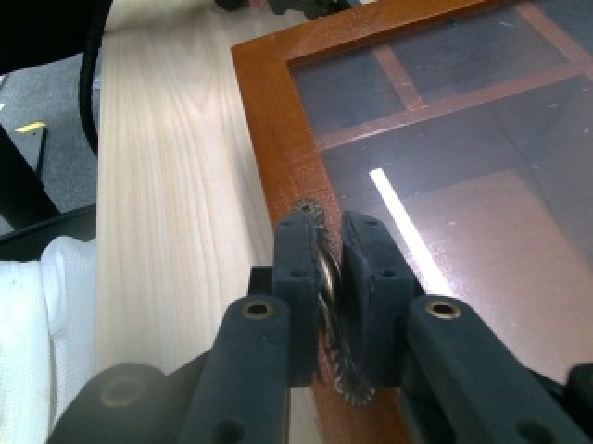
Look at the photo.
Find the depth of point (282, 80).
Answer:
~20.2 centimetres.
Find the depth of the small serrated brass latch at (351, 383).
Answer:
~9.2 centimetres.
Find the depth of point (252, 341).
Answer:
~6.3 centimetres.
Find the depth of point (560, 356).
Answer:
~13.2 centimetres.
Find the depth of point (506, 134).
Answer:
~19.1 centimetres.
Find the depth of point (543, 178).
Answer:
~18.0 centimetres.
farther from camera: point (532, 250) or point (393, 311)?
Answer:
Point (532, 250).
